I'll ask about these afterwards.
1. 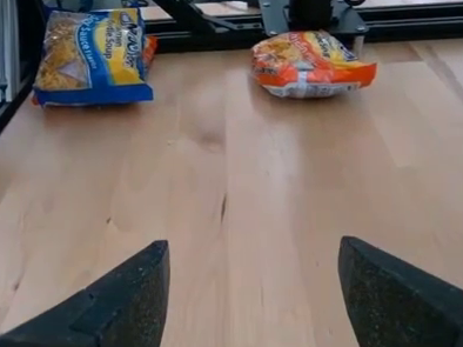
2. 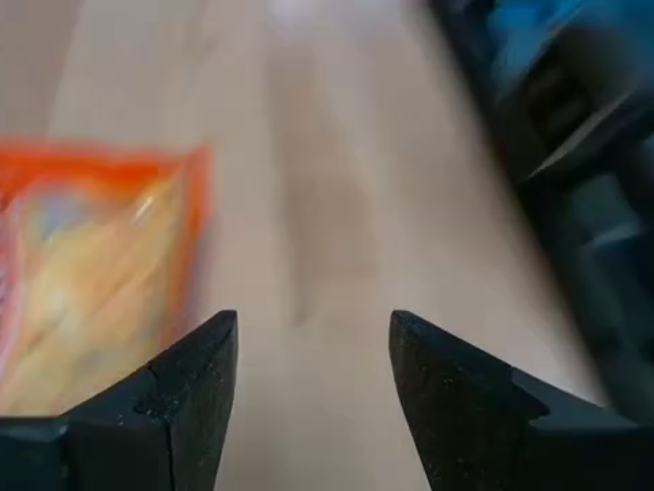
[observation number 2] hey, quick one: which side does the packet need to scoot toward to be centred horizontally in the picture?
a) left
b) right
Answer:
b) right
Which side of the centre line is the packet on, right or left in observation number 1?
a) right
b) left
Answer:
a) right
